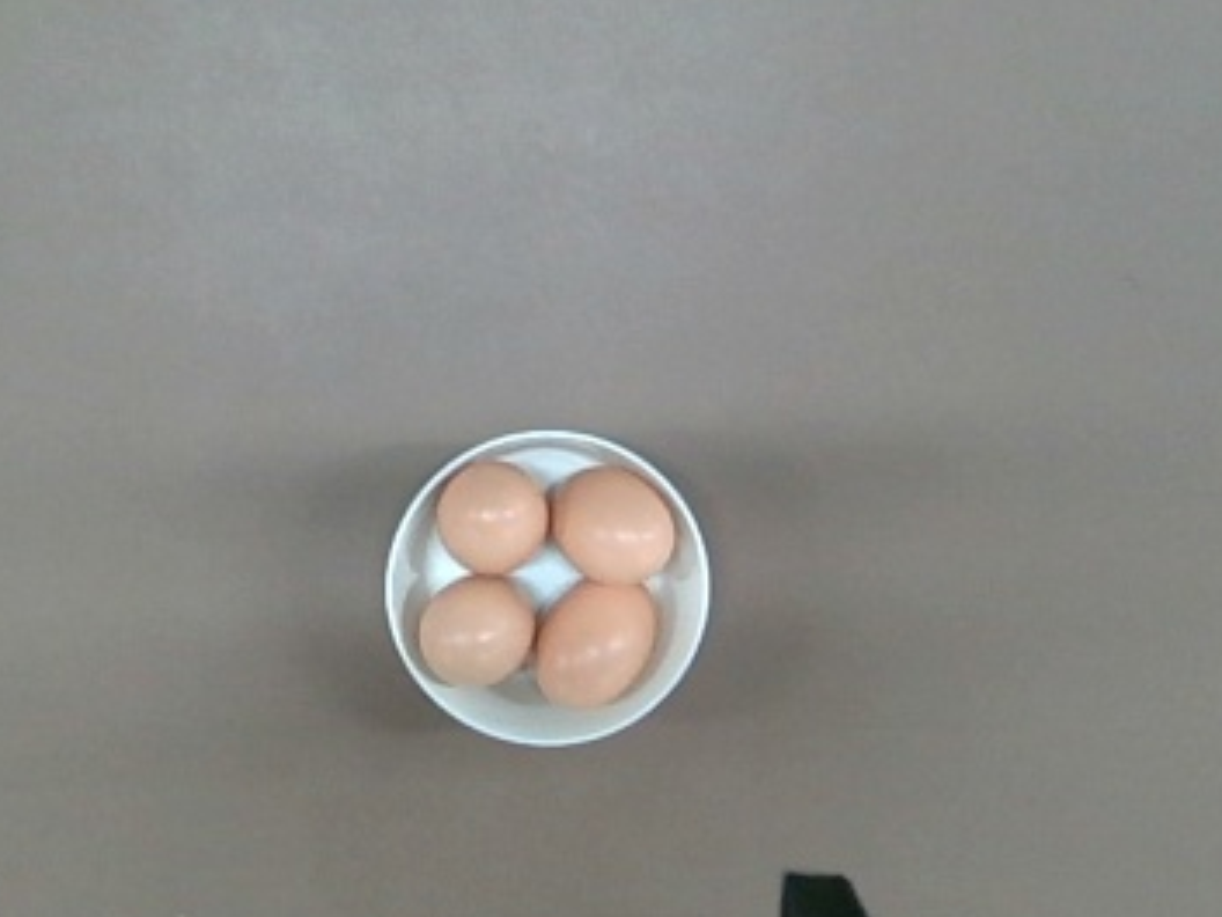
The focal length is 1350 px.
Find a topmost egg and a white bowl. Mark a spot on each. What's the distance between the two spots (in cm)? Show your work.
Topmost egg: at (494, 501), depth ~ 49.1 cm
White bowl: at (512, 710), depth ~ 51.7 cm
Difference across the image ~ 8.2 cm
Depth difference = 51.7 - 49.1 = 2.6 cm
Distance = sqrt(difference across the image**2 + depth difference**2) = sqrt(8.2**2 + 2.6**2) = 8.6 cm
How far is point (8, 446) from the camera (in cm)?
54.0
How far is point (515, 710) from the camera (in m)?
0.52
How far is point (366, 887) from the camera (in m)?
0.56
